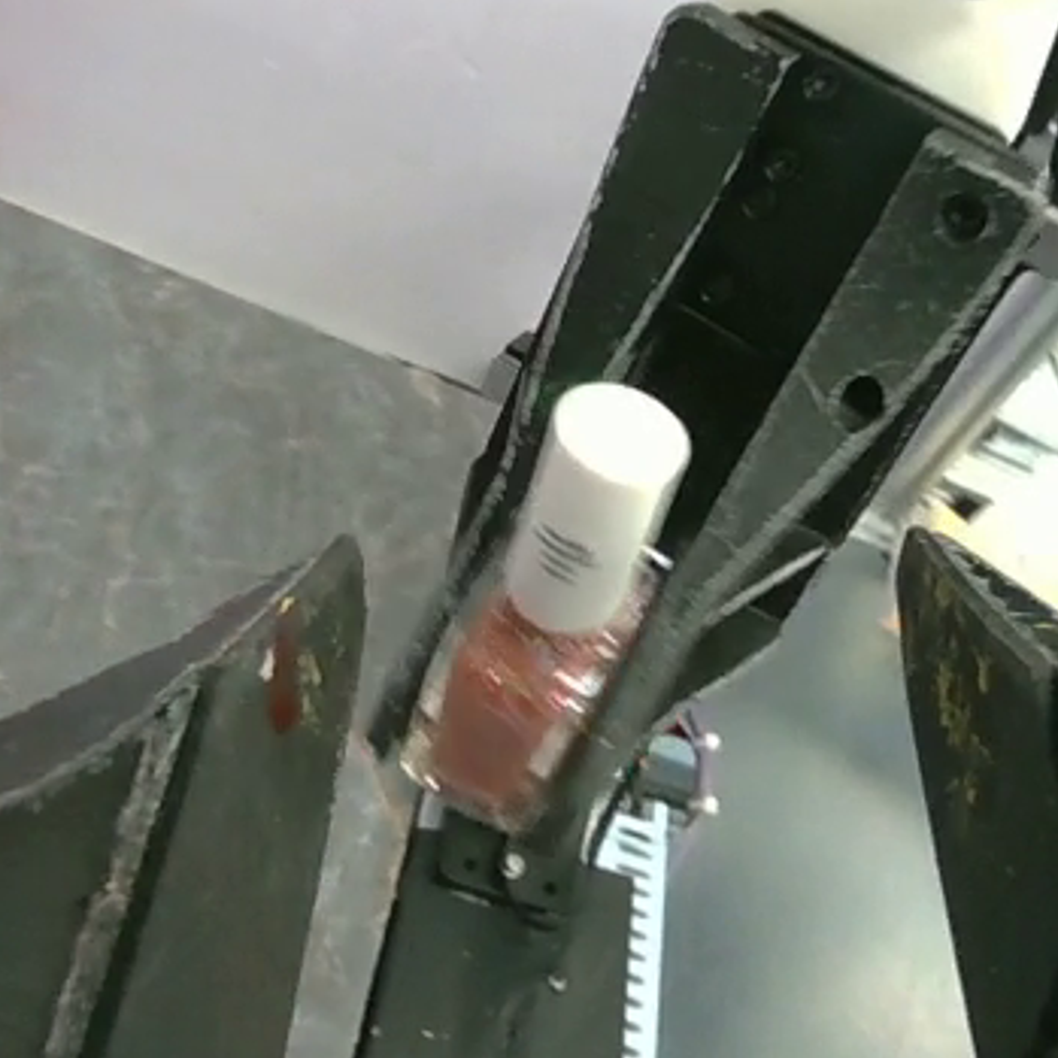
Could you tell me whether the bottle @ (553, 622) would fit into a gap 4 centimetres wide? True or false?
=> True.
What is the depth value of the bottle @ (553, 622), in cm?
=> 14.8 centimetres.
